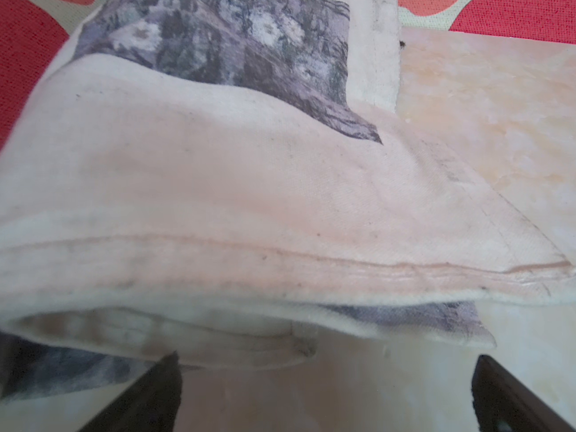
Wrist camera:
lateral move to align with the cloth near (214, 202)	3 cm to the left
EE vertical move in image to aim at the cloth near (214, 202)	up
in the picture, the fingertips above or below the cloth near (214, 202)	below
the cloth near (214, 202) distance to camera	9 cm
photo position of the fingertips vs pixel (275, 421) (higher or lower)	higher
